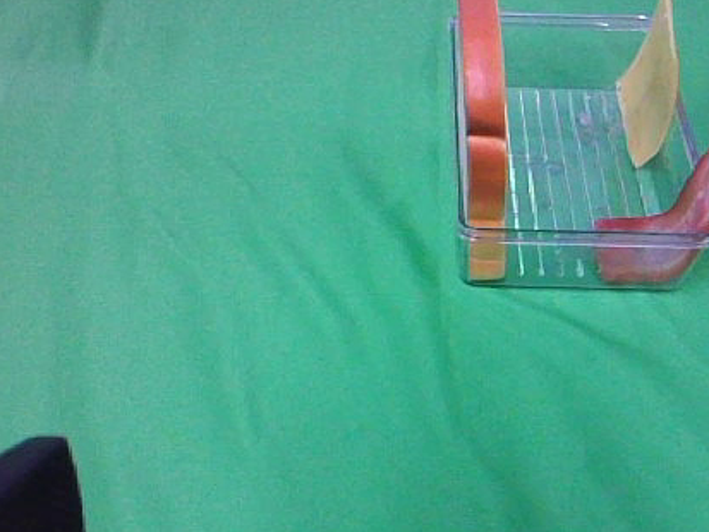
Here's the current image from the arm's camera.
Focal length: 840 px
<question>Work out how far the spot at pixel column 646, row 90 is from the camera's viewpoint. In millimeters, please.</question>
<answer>499 mm.</answer>
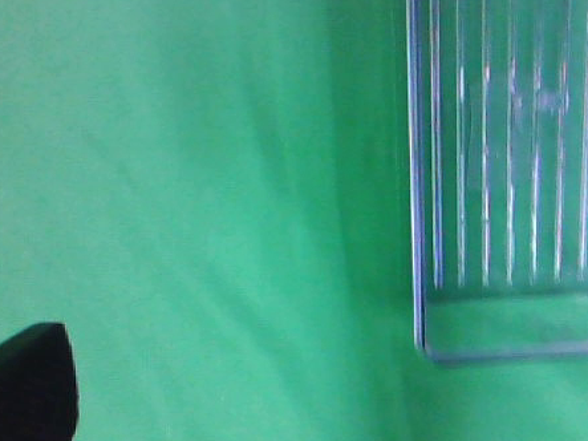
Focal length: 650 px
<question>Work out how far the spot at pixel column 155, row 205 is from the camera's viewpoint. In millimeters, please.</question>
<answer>297 mm.</answer>
